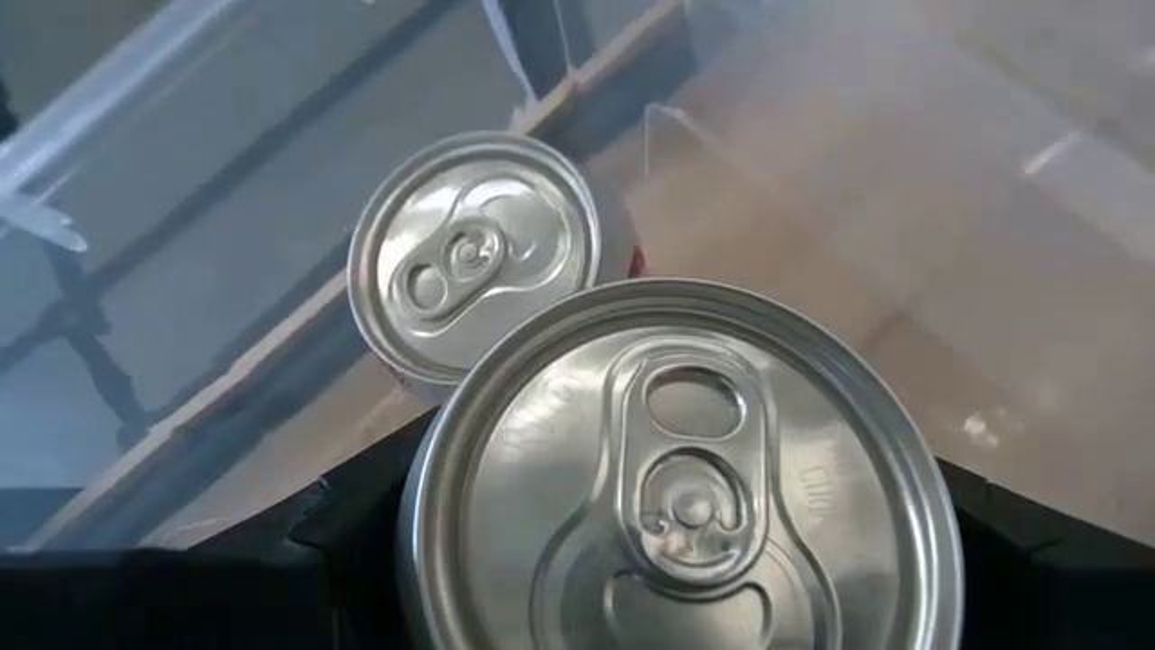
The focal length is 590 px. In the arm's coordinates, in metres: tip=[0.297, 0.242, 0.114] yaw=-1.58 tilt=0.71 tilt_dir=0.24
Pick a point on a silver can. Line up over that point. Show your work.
Silver can: at (677, 473)
Going straight down, the gripper lands at: (636, 432)
Gap right in the image ≈ 0.009 m
Gap up in the image ≈ -0.011 m
Image right, in the arm's axes = (cos(yaw), sin(yaw)) = (cos(-1.58), sin(-1.58)) = (-0.009, -1.000)
Image up, in the arm's axes = (-sin(yaw), cos(yaw)) = (1.000, -0.009)
Move = gap right × image right + gap up × image up = 0.009 × (-0.009, -1.000) + (-0.011) × (1.000, -0.009) = (-0.011, -0.009) m
New position = tip + move = (0.297, 0.242) + (-0.011, -0.009) = (0.286, 0.233) m
Length of the move = √((-0.011)² + (-0.009)²) = 0.014 m
Lined up to begin with (within 0.02 m)? 0.014 < 0.02, so yes
